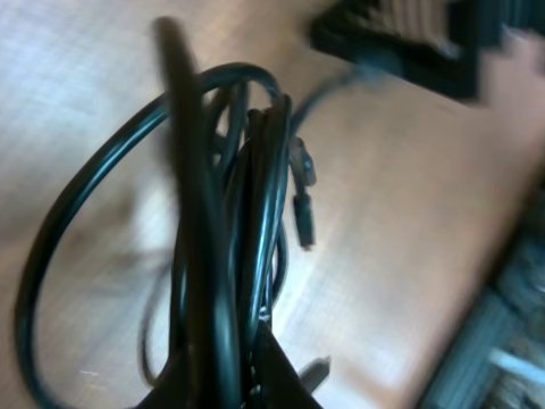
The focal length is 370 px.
Question: Which is closer to where the photo was taken from, the surface at 70,318 or the surface at 239,28? Format: JSON
Answer: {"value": "surface at 70,318"}

Question: How far apart are the surface at 379,241 and the surface at 70,318 in real space, point to point? I need it in mm. A rough figure will do. Format: JSON
Answer: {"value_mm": 236}

Question: How far does the surface at 379,241 lie from the point of view of this shot? I need it in mm. A rough figure will do. Format: JSON
Answer: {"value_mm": 316}

Question: Compute the depth of the surface at 459,83 in camera coordinates. I need it in mm. A rough figure will do. Format: JSON
Answer: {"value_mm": 152}

Question: Kindly provide the distance between the surface at 397,200 and the surface at 48,278. I need it in mm. A rough figure will do. Format: JSON
Answer: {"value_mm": 266}

Question: The surface at 525,257 or the surface at 397,200: which one is nearer the camera? Format: JSON
Answer: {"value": "surface at 397,200"}

Question: dist the surface at 459,83 to the surface at 525,257? I need it in mm. A rough figure will do. Format: JSON
Answer: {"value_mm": 331}

Question: Report the depth value at the surface at 48,278. I need it in mm. A rough figure will do. Format: JSON
Answer: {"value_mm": 192}

